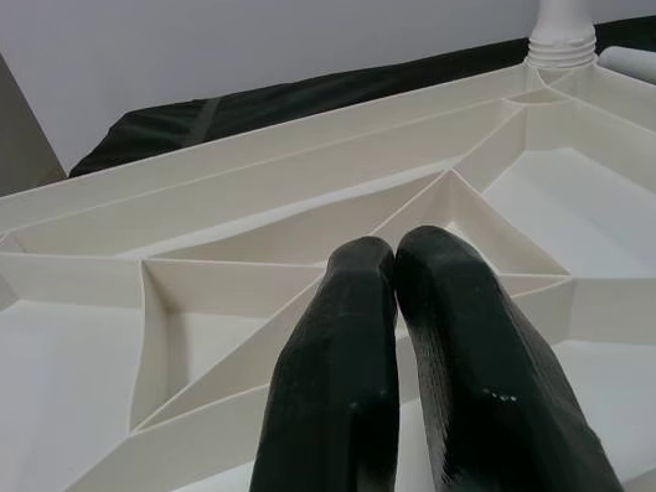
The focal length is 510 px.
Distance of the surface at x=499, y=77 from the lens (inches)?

12.3

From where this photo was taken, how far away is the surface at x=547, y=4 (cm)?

30.3

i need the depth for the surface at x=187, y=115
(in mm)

565

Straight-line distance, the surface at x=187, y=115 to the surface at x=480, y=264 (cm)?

54.1

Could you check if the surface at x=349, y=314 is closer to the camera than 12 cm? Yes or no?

yes

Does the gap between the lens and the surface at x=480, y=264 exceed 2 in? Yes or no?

yes

